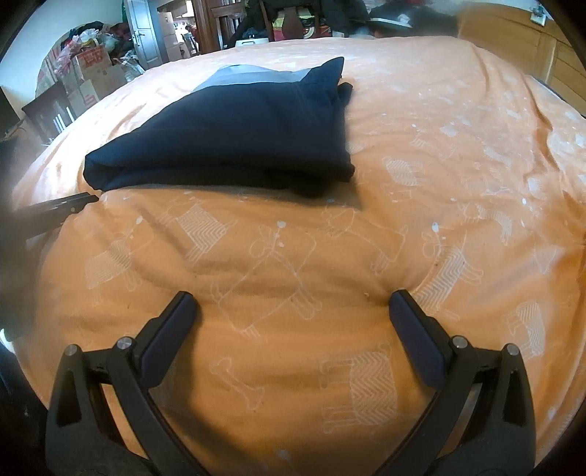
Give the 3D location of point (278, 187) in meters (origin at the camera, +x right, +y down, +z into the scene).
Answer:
(-0.009, -0.033, 0.150)

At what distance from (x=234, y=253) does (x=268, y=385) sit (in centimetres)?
6.9

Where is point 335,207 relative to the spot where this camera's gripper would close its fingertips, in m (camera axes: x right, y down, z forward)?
(0.026, -0.054, 0.010)

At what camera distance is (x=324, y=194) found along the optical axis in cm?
14.7

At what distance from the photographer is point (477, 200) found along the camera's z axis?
0.435 ft

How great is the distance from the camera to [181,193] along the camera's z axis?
0.15m

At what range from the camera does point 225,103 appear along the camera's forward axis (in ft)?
0.69

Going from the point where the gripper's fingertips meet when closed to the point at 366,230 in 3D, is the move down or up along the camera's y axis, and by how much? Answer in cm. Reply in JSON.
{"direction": "up", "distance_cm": 4.0}

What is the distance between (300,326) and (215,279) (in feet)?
0.16

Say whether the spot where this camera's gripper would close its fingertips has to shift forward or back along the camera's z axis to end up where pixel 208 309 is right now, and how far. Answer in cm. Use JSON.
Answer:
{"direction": "back", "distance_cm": 2.5}

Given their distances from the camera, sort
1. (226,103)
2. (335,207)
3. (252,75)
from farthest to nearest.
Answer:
(252,75), (226,103), (335,207)

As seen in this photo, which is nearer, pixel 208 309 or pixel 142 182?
pixel 208 309

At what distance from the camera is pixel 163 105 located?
341mm

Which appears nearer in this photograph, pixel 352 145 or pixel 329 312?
pixel 329 312

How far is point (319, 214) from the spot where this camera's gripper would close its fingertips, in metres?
0.05

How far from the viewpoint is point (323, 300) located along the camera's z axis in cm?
10.5

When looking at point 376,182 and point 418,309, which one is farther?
point 376,182

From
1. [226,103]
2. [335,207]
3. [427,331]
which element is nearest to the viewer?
[427,331]

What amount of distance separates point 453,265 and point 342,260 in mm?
68

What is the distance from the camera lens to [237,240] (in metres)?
0.12

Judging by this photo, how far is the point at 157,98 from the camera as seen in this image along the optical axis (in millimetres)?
393

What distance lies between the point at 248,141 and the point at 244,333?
0.13m

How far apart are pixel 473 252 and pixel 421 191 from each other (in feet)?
0.19

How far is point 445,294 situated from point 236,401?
11.7cm

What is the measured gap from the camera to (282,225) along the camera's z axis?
130 mm

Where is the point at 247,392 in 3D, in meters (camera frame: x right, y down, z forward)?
(-0.019, 0.068, 0.080)

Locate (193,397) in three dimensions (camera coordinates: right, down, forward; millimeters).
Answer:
(-44, 73, 77)
